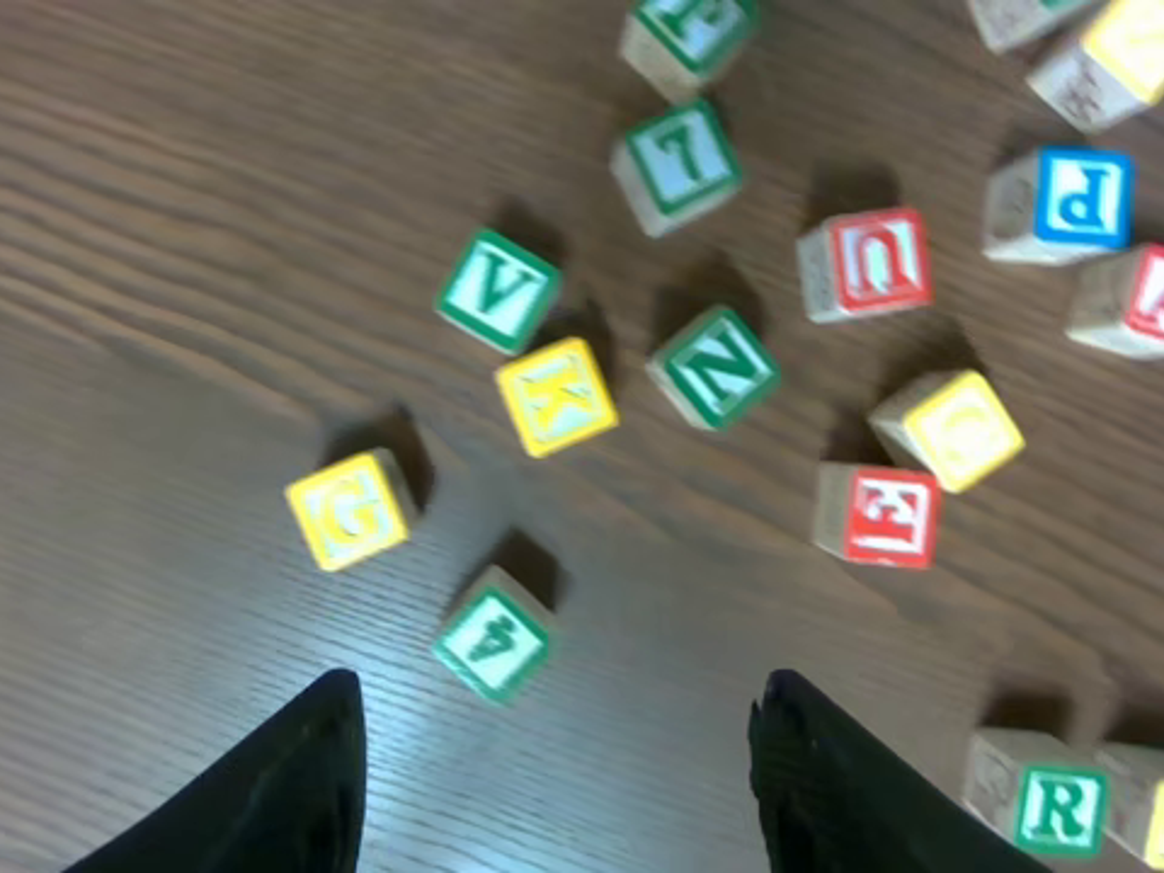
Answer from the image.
Tell me the width of the yellow-topped cube at <551, 384> in the real world. (in metres) Tell me briefly.
Answer: To fit around the yellow-topped cube at <551, 384>, the fingers should spread 0.031 metres.
What would you say the width of the green-framed cube at <495, 299> is, in metres? Tell me briefly.
Answer: The green-framed cube at <495, 299> is roughly 0.031 metres across.
